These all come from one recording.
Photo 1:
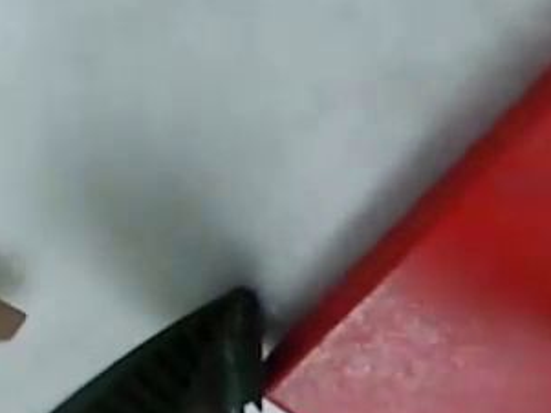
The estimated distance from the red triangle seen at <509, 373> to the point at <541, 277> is 0.7 inches.
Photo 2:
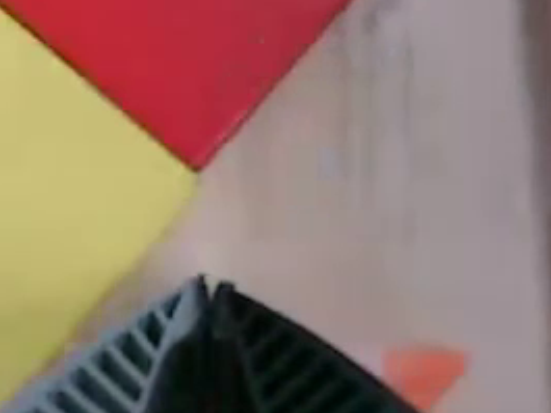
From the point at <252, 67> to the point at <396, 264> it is 1.4 inches.
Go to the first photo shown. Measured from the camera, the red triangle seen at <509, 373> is 5.0 inches away.
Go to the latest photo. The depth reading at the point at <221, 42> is 5.0 inches.
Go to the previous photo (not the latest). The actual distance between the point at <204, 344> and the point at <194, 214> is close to 0.8 inches.
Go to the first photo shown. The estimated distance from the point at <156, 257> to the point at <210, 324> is 0.6 inches.
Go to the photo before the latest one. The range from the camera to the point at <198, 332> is 4.6 inches.
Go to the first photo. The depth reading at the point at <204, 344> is 4.5 inches.
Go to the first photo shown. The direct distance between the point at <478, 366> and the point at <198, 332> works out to 1.7 inches.
